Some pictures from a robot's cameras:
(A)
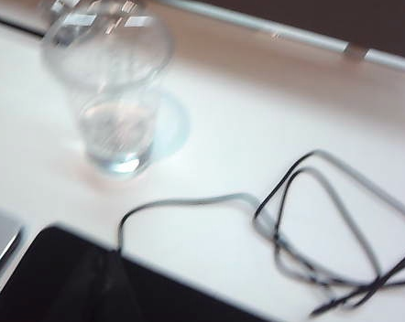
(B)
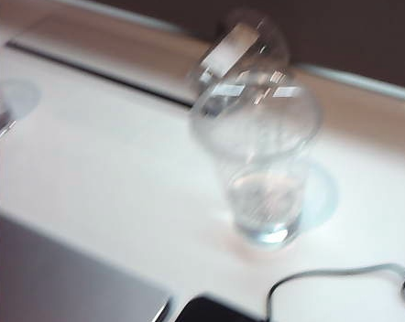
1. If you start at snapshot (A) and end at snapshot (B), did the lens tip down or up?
Up
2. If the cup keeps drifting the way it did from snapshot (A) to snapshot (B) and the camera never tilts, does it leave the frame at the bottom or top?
Bottom
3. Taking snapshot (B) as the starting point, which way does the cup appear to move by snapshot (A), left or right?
Left
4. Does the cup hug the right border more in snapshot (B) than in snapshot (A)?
Yes
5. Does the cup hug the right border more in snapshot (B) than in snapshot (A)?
Yes
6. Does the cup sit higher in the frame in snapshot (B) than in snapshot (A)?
No
